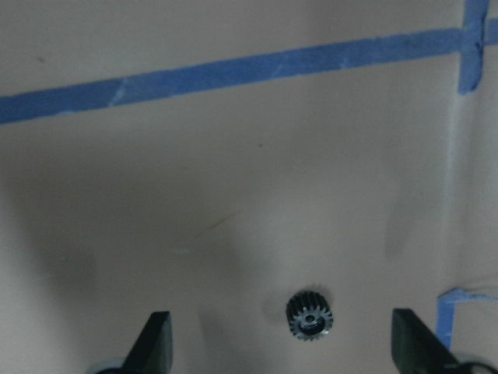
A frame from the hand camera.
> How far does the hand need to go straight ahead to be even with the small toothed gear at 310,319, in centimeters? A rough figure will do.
Around 2 cm forward.
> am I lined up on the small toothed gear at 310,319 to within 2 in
Yep
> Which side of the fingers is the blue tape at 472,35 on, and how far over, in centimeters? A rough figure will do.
Maybe 7 cm to the right.
